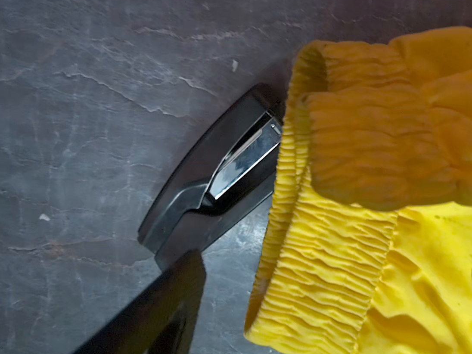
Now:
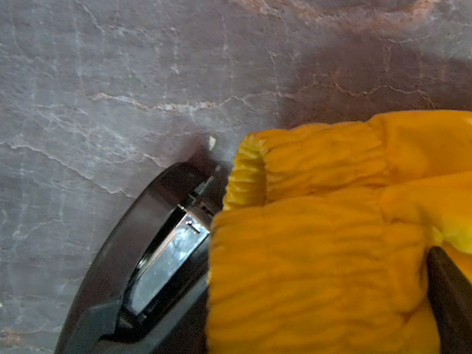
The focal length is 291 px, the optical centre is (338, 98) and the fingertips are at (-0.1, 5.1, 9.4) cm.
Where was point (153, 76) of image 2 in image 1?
[188, 12]
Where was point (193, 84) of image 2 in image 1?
[220, 17]
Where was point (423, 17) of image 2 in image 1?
out of view
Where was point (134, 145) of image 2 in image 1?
[171, 70]
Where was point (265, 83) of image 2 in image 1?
[276, 15]
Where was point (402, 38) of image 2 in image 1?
out of view
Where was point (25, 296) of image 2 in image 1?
[71, 209]
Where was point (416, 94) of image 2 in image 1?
[392, 20]
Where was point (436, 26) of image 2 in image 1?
out of view
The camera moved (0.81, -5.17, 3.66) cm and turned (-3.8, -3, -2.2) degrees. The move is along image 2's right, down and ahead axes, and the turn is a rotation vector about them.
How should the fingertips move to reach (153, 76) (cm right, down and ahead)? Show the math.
Same point in image 1: (188, 12)
Lens distortion: small
Without the rotation = (188, 12) rotated by (3.8, 3, 2.2) degrees = (207, -12)
Parallax in y = -12 − 76 = -88 px
Pixels from centre = -12 − 98 = -110 px
Depth = (focal length × move down − pixels from centre × move ahead) / parallax = (291 × (-5.17) − (-110) × 3.66) / (-88) = (-1504.47 − (-402.6)) / (-88) = -1101.87 / (-88) = 12.5 cm
Right of the camera = (x − centre x) × depth / focal length = (153 − 338) × 12.5 / 291 = -7.9 cm
Down from the camera = (y − centre y) × depth / focal length = (76 − 98) × 12.5 / 291 = -0.9 cm
Offset = (right, down, depth) − fingertips = (-7.9, -0.9, 12.5) − (-0.1, 5.1, 9.4) = (-7.8, -6.0, 3.1) cm
Between the fingers? no
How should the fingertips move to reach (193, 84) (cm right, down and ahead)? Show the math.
Same point in image 1: (220, 17)
Lens distortion: small
Without the rotation = (220, 17) rotated by (3.8, 3, 2.2) degrees = (239, -7)
Parallax in y = -7 − 84 = -91 px
Pixels from centre = -7 − 98 = -105 px
Depth = (focal length × move down − pixels from centre × move ahead) / parallax = (291 × (-5.17) − (-105) × 3.66) / (-91) = (-1504.47 − (-384.3)) / (-91) = -1120.17 / (-91) = 12.3 cm
Right of the camera = (x − centre x) × depth / focal length = (193 − 338) × 12.3 / 291 = -6.1 cm
Down from the camera = (y − centre y) × depth / focal length = (84 − 98) × 12.3 / 291 = -0.6 cm
Offset = (right, down, depth) − fingertips = (-6.1, -0.6, 12.3) − (-0.1, 5.1, 9.4) = (-6.0, -5.7, 2.9) cm
Between the fingers? no
